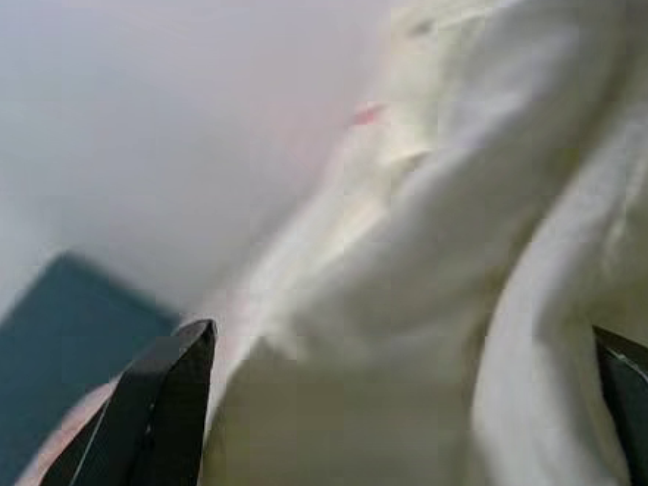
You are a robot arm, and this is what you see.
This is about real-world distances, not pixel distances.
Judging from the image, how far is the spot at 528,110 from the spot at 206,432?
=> About 8.8 cm
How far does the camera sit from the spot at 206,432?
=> About 10.1 cm
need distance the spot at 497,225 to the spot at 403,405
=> About 3.8 cm
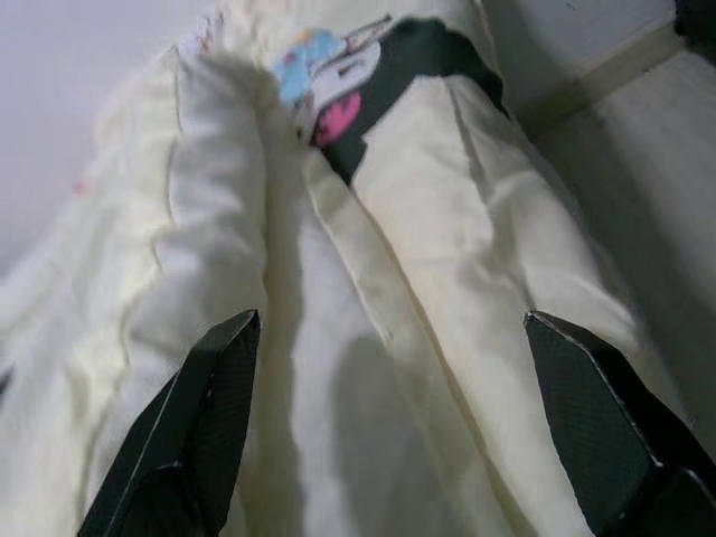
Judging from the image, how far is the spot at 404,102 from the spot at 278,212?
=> About 9.2 cm
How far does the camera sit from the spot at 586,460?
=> About 8.3 cm
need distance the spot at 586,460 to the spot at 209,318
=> About 11.7 cm
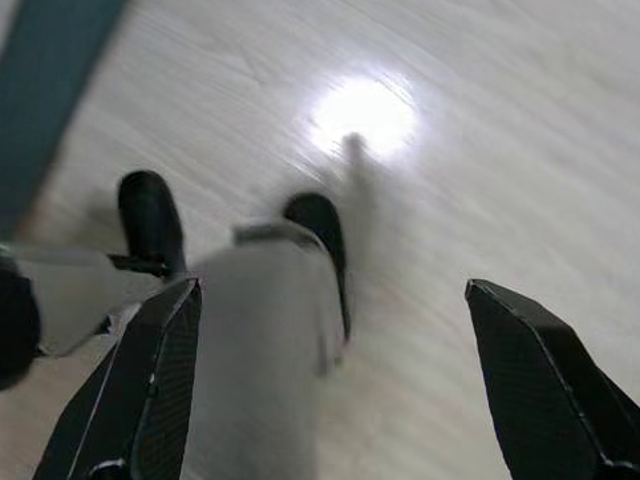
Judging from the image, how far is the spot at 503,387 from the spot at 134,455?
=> About 6.3 cm
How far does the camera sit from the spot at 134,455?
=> About 6.8 cm
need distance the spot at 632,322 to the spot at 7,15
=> About 73.0 cm
